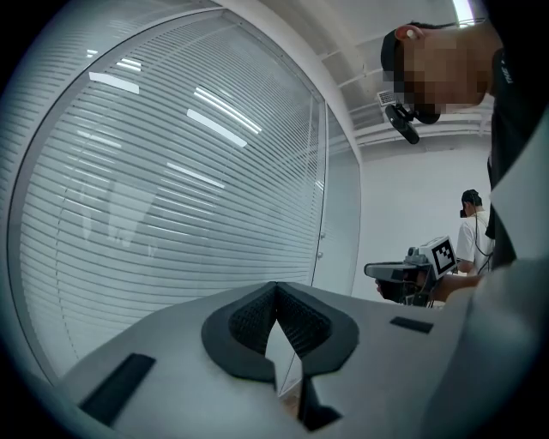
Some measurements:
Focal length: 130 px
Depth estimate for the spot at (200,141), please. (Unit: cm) 30.0 cm.
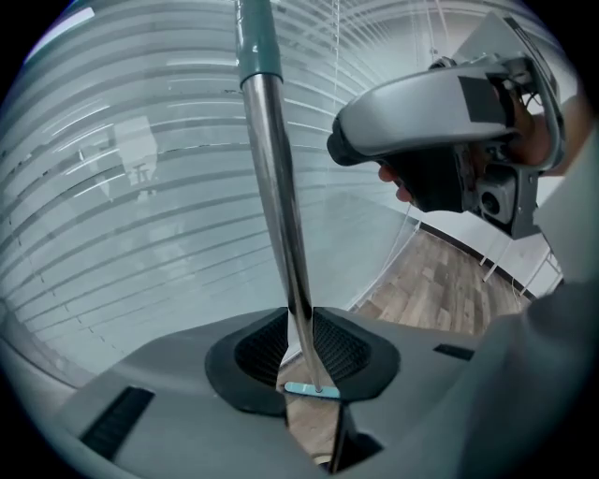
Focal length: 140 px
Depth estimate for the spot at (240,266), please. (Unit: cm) 16.3 cm.
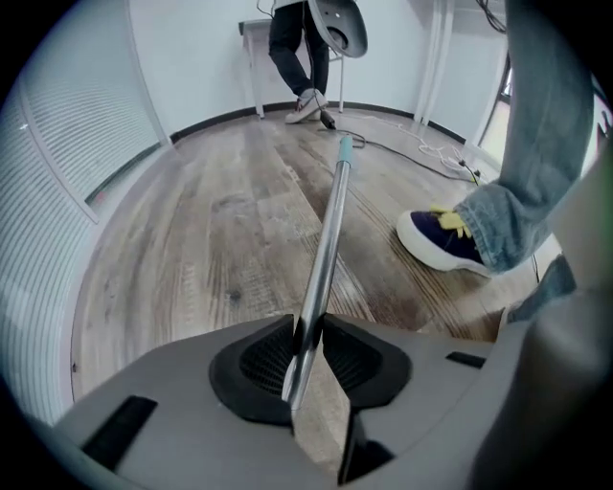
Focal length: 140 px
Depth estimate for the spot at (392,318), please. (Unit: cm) 15.8 cm.
